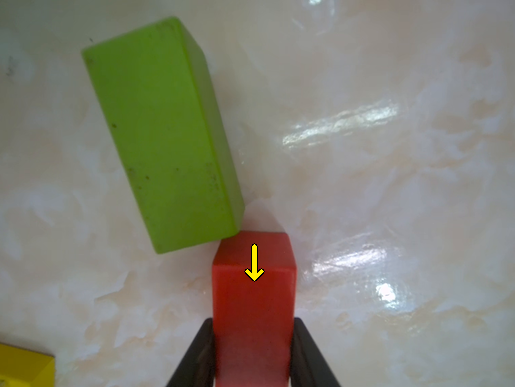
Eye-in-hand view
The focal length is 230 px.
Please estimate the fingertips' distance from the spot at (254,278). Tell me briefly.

Looks like 32 millimetres.

